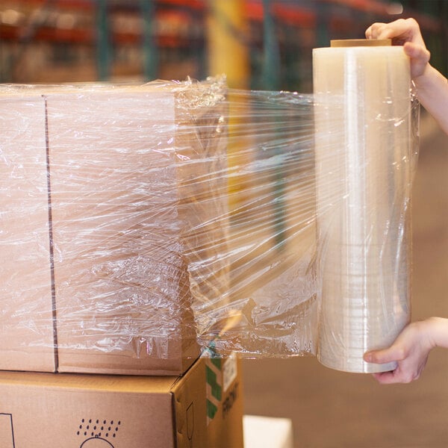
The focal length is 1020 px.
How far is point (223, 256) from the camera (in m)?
1.556
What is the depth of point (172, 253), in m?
1.513
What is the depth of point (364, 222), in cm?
142.4
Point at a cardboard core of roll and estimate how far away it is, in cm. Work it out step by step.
Location: (361, 42)
Edge pixels: (330, 42), (391, 42)
Span in the image = 391 − 330 = 61 px
Actual span ≈ 8.5 cm
Depth = focal length × actual span ÷ span in the image = 1020 × 8.5 ÷ 61 = 142.1 cm
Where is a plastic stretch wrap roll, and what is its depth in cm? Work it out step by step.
Location: (362, 201)
Edge pixels: (360, 371), (364, 46)
Span in the image = √((364 − 360)² + (371 − 46)²) = 325 px
Actual span ≈ 45.6 cm
Depth = focal length × actual span ÷ span in the image = 1020 × 45.6 ÷ 325 = 143.1 cm
